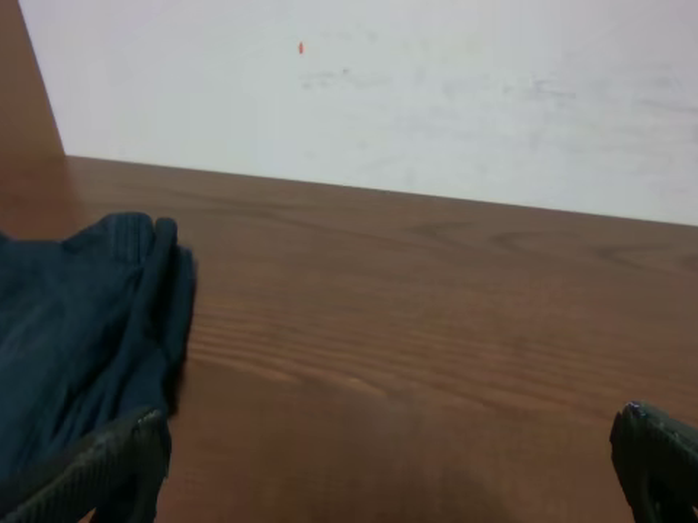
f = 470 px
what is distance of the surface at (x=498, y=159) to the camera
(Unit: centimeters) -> 56.4 centimeters.
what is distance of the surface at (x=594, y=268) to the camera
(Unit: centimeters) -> 46.3 centimeters.
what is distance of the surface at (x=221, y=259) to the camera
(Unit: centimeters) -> 46.9 centimeters.
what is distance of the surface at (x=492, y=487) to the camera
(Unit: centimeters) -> 26.2 centimeters.
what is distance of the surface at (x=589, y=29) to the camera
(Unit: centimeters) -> 47.4 centimeters.
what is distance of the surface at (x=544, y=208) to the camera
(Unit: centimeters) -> 58.1 centimeters.
